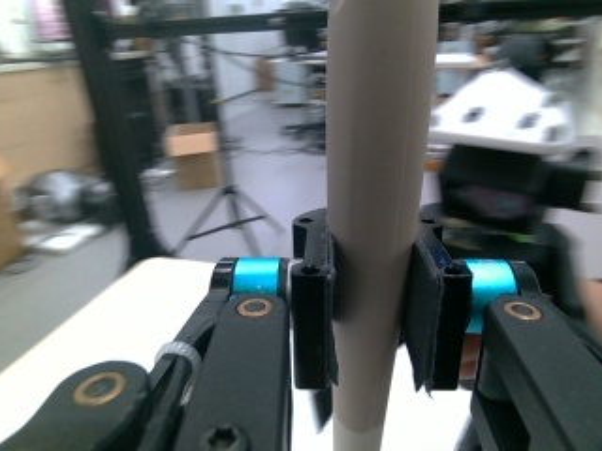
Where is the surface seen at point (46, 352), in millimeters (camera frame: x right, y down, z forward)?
(-297, 148, 491)

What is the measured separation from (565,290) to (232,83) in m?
5.27

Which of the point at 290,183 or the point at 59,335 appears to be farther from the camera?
the point at 290,183

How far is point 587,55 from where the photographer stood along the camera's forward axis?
4.17 m

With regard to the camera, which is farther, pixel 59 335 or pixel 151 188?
pixel 151 188

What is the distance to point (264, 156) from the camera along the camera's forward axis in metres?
3.41

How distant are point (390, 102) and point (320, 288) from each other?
0.120 feet

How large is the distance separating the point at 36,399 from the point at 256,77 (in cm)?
521.4

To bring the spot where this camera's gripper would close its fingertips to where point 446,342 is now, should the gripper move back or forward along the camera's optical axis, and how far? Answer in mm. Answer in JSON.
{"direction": "back", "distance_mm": 35}

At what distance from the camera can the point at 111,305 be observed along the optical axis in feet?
1.86

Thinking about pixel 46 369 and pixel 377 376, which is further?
pixel 46 369

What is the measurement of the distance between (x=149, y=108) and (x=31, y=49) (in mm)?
808

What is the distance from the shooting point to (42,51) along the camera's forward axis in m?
2.85

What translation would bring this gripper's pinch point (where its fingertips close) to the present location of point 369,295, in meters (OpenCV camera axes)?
(0.000, 0.008, -0.021)

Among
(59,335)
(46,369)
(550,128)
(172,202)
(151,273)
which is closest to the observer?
(550,128)

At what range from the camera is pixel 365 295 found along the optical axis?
92mm

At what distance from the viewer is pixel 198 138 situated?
2.58 metres

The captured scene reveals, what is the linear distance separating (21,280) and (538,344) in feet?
7.16

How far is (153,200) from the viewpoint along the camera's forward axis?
265.3 cm

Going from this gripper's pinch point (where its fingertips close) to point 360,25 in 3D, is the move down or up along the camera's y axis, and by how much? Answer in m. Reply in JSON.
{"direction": "up", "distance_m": 0.042}

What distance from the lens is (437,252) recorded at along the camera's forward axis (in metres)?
0.08

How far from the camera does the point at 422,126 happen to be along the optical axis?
0.253ft

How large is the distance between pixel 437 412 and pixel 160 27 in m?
1.15

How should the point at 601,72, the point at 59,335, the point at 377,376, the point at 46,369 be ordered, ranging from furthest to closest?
the point at 601,72, the point at 59,335, the point at 46,369, the point at 377,376

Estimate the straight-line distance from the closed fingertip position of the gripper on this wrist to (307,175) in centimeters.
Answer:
283.1

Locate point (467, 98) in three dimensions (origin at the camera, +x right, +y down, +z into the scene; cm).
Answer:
(7.1, -5.4, 17.0)

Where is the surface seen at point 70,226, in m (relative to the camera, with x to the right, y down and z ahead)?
(-1.217, 0.005, 2.223)
